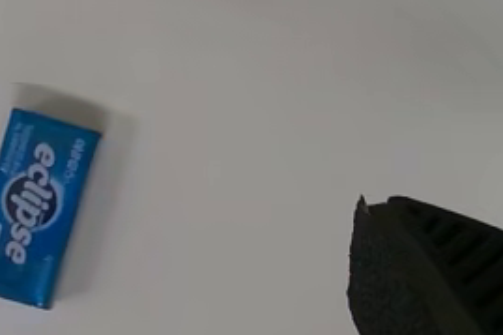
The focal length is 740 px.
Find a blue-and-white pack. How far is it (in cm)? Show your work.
Position in the image: (45, 156)
Edge pixels: (5, 296), (56, 120)
Apparent span = sqrt((56 - 5)^2 + (296 - 120)^2) = 183 px
Physical span: about 7.5 cm
Distance = focal length * physical span / apparent span = 740 * 7.5 / 183 = 30.3 cm
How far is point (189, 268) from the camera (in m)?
0.33
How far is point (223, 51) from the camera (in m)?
0.33
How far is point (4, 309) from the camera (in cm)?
32.4
